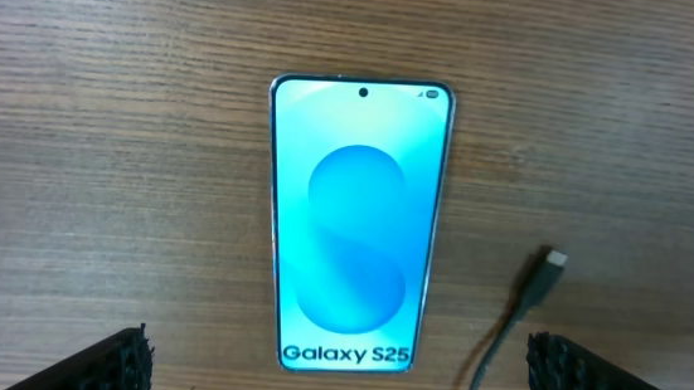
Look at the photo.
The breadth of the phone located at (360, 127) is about 0.070 metres.
